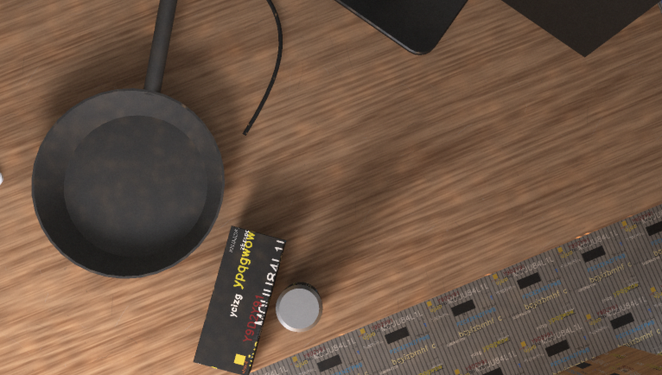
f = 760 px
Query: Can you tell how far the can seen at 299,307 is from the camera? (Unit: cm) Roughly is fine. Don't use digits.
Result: eighty-six centimetres
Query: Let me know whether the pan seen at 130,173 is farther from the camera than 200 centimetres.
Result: nope
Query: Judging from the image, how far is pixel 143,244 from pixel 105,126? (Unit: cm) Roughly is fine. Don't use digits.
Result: sixteen centimetres
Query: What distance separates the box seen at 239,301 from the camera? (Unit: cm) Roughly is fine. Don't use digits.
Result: ninety-four centimetres
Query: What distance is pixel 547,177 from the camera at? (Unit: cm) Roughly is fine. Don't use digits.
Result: one hundred two centimetres
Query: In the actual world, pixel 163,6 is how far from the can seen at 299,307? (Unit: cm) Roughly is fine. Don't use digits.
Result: forty-one centimetres
